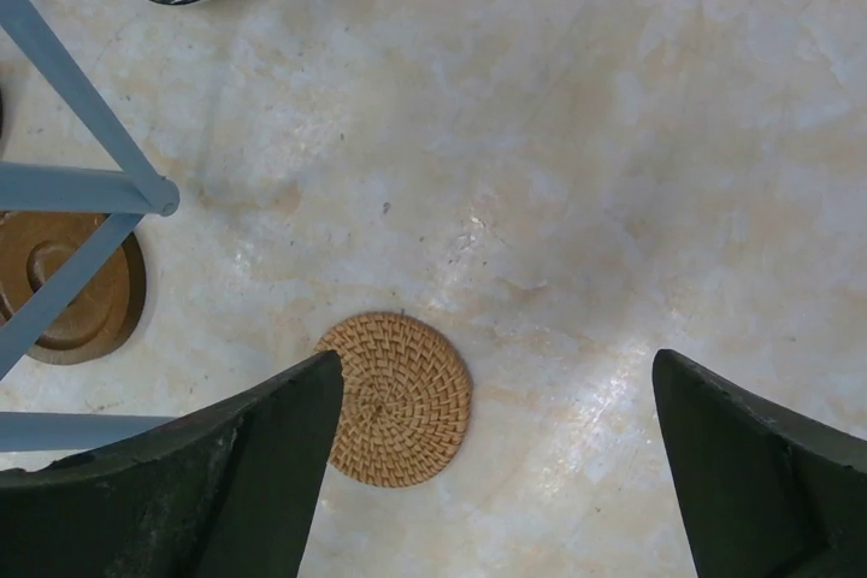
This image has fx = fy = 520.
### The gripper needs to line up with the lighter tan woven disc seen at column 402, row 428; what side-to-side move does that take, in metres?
left: 0.056 m

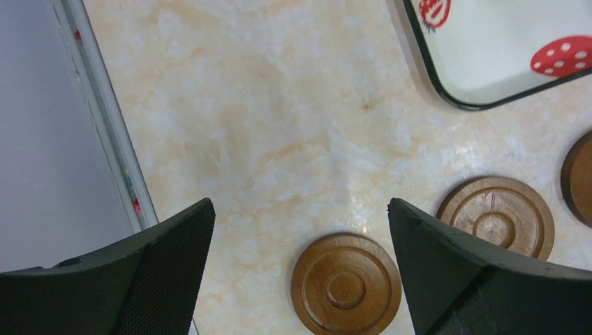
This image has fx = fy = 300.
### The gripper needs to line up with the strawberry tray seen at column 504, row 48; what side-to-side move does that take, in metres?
right: 0.196 m

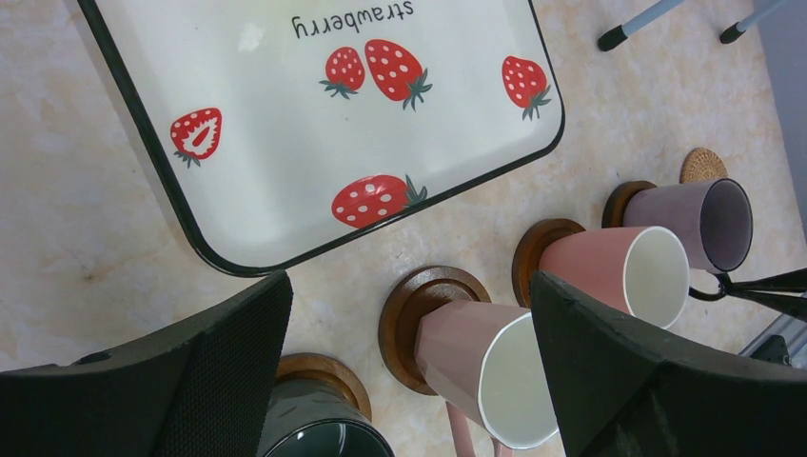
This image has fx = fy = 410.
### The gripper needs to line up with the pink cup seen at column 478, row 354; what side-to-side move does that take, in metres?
right: 0.040 m

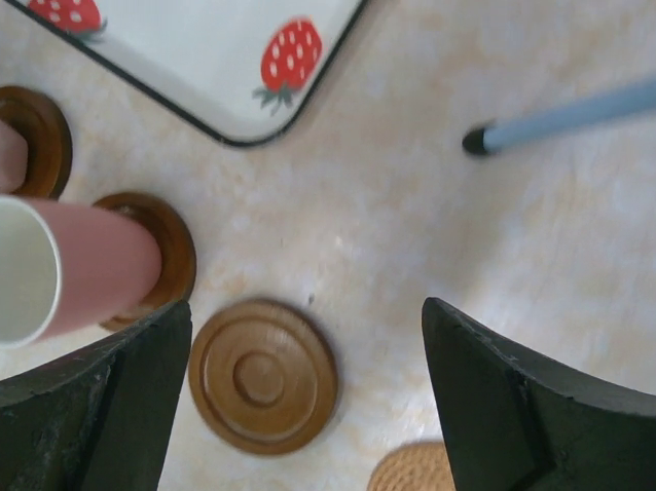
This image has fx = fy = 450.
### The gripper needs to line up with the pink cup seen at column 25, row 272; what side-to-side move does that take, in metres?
left: 0.177 m

